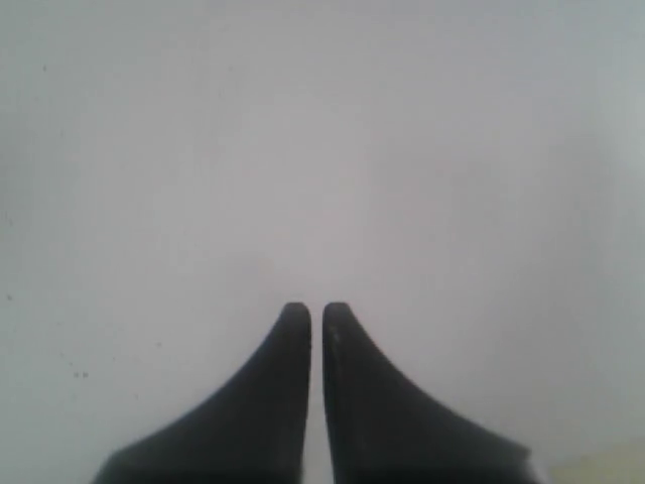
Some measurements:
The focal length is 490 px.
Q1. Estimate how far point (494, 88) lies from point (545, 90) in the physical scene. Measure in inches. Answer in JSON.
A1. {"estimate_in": 1.5}

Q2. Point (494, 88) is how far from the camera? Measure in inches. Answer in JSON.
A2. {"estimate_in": 12.6}

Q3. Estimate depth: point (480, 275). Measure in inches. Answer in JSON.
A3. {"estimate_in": 13.0}

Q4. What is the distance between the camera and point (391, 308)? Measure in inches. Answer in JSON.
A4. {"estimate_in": 12.6}

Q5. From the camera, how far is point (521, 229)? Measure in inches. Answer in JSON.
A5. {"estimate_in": 13.1}

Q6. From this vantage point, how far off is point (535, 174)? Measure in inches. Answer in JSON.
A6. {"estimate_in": 13.0}

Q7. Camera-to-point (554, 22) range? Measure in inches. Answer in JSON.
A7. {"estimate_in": 12.9}

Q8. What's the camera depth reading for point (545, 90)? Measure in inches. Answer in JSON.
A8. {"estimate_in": 12.9}

